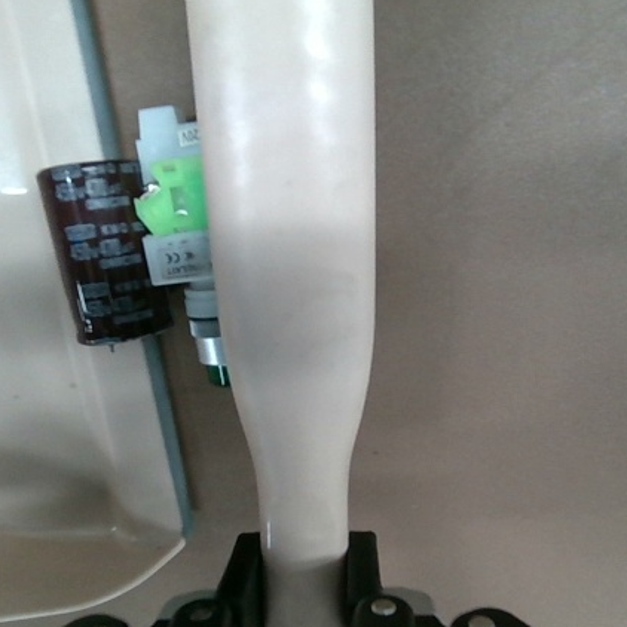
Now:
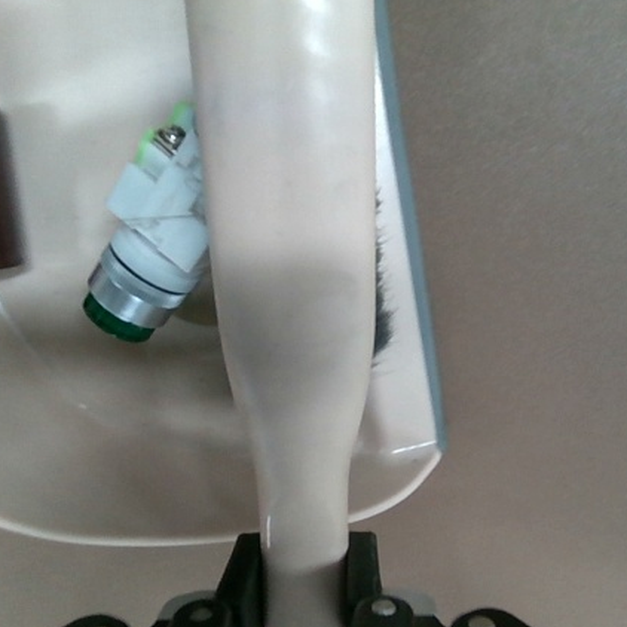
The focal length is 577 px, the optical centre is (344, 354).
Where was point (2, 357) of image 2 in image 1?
out of view
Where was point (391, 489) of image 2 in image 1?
[128, 575]
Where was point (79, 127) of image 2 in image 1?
out of view
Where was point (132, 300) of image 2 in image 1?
moved
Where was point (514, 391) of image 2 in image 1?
[253, 487]
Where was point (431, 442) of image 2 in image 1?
[177, 530]
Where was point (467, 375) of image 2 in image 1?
[211, 470]
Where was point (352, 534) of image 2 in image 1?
on the gripper
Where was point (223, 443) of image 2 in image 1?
out of view
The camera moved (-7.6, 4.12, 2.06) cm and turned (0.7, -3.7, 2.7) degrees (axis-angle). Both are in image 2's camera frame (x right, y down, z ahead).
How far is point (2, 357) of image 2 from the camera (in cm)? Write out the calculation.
In image 1: out of view, so can't triangulate
Depth by eye ≈ 20.3 cm
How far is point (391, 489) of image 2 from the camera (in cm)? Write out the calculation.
In image 1: (128, 575)
Lens distortion: small
Without the rotation = (128, 575) rotated by (-0.7, 3.7, -2.7) degrees = (179, 587)
Shift in x = 179 - 391 = -212 px
Pixels from centre = 179 - 344 = -165 px
Depth = (focal length * move right - pixels from centre * move ahead) / shift = (577 * (-7.6) - (-165) * 2.06) / (-212) = (-4385.2 - (-339.9)) / (-212) = -4045.3 / (-212) = 19.1 cm
